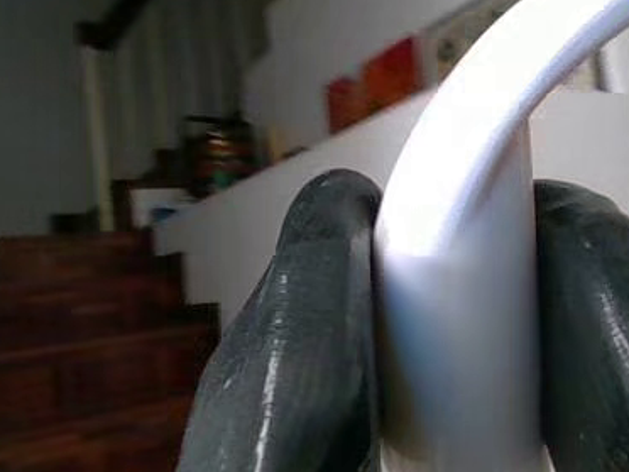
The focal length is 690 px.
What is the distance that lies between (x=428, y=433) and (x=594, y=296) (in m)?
0.026

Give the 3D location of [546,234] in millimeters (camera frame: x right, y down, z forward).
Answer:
(26, 0, 74)

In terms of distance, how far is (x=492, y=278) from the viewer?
0.234ft

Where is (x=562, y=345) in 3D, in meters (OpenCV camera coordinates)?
(0.026, 0.011, 0.069)

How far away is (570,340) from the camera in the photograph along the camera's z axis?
0.067m

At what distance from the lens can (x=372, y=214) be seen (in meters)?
0.081

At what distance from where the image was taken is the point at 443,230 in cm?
7.0

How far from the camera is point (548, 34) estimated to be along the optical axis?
6.5 cm

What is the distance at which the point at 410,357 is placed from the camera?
0.076 meters

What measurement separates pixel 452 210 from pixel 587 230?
0.015 meters

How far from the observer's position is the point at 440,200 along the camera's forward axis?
0.070 m

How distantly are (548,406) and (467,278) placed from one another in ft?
0.058

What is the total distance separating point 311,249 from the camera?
0.071 m

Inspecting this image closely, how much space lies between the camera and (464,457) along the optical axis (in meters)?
0.078

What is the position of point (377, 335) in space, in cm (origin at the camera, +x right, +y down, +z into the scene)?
(0.7, 1.1, 7.8)

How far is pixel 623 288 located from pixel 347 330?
0.027m
